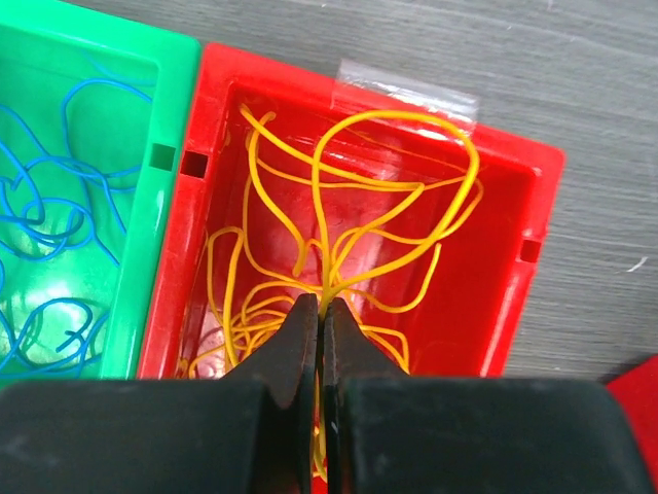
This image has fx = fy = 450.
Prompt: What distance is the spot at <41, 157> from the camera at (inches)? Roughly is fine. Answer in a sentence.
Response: The distance from the camera to the spot at <41, 157> is 7in.

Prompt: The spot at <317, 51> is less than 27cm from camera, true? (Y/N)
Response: Y.

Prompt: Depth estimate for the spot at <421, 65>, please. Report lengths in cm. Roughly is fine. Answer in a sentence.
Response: In camera coordinates, the spot at <421, 65> has a depth of 21cm.

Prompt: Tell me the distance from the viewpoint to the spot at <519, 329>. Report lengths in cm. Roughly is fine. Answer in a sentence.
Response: The estimated depth of the spot at <519, 329> from the camera is 24cm.

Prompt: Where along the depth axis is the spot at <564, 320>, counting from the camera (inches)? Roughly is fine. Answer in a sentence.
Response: Seen from the camera, the spot at <564, 320> lies at a depth of 9in.

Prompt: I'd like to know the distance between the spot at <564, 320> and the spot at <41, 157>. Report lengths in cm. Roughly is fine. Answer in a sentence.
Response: A straight line from the spot at <564, 320> to the spot at <41, 157> would be 26cm long.

